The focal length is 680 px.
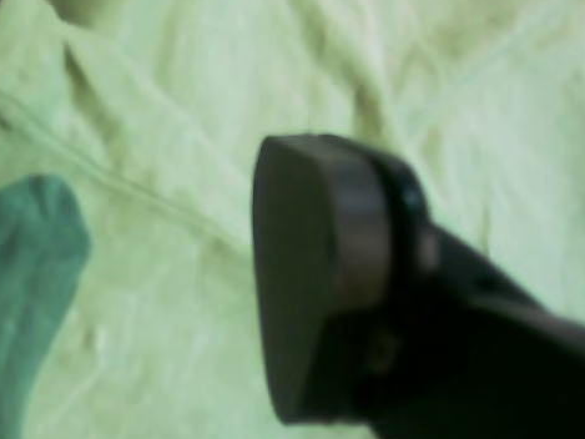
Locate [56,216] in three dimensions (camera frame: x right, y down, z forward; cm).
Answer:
(-6.1, -0.1, 16.9)

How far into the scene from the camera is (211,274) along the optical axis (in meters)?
0.211

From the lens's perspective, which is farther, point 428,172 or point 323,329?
point 428,172

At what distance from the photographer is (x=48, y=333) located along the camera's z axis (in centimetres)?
16.7

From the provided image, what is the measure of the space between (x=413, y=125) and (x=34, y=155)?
0.561ft

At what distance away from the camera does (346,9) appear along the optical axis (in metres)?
0.259

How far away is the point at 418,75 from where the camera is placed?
0.295 metres

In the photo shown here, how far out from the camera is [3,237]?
0.157 meters

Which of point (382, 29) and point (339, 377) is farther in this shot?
point (382, 29)

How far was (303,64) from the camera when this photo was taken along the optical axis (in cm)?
24.3

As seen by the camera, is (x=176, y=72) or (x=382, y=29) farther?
(x=382, y=29)

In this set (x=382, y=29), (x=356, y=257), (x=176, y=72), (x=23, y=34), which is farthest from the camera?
(x=382, y=29)

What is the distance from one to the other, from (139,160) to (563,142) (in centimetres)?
27.0

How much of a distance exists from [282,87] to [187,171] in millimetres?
51

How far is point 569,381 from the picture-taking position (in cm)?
7.0

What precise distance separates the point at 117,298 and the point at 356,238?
4.59 inches

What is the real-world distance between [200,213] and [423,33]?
14.0 centimetres

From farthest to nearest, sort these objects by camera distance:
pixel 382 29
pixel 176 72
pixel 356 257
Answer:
pixel 382 29
pixel 176 72
pixel 356 257

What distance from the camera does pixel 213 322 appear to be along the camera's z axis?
212 mm

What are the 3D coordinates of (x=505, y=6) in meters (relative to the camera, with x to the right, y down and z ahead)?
(0.093, -0.097, 0.342)

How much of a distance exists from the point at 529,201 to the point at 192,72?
0.217m

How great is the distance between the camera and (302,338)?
0.093 m

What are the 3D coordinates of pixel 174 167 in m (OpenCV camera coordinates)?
(-0.035, -0.015, 0.200)
